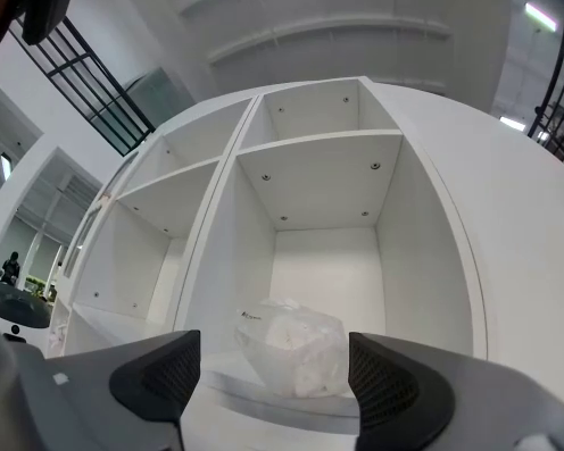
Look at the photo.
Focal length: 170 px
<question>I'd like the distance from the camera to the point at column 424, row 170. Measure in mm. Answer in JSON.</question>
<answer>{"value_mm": 169}</answer>
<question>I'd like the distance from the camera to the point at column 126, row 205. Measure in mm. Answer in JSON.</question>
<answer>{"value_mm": 409}</answer>
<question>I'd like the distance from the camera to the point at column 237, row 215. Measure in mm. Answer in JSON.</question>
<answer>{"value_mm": 269}</answer>
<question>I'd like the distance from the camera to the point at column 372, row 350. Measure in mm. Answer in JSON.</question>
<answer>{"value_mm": 59}</answer>
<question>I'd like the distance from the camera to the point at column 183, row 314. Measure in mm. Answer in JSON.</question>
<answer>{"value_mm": 149}</answer>
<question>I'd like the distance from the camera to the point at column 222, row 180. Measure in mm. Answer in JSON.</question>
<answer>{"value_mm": 249}</answer>
